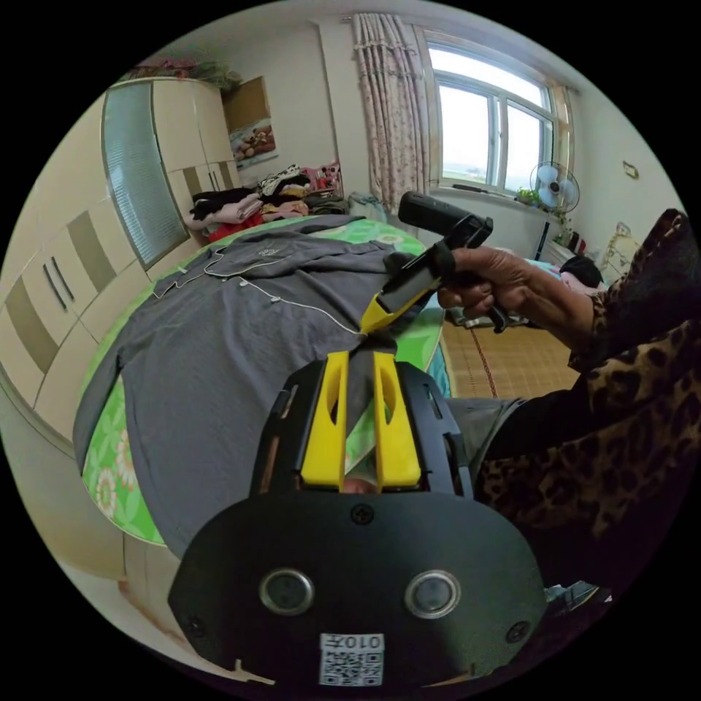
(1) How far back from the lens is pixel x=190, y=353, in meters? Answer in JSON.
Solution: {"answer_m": 0.316}
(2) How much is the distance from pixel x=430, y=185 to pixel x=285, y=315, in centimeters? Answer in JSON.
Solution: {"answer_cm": 244.3}
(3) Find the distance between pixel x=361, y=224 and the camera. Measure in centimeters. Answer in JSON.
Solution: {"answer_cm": 70.8}
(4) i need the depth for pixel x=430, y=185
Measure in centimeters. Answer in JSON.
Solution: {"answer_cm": 167.2}
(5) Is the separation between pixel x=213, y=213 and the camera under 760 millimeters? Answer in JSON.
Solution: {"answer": false}
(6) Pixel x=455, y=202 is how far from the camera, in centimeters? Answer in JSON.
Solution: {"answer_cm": 179.2}
